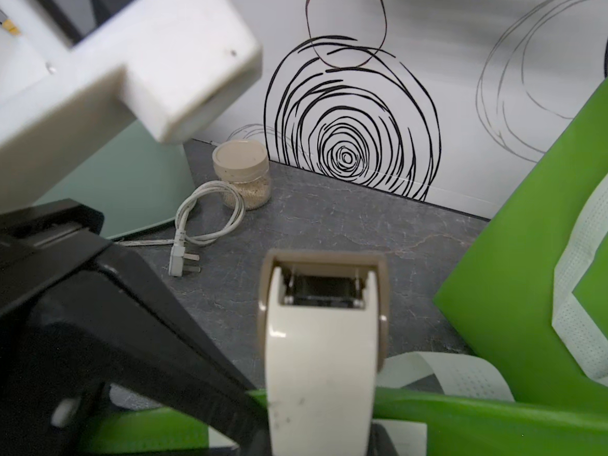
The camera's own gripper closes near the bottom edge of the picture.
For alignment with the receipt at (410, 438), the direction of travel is right.
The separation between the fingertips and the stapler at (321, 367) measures 1.5 inches.
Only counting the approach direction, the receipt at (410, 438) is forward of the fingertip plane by 0.4 inches.
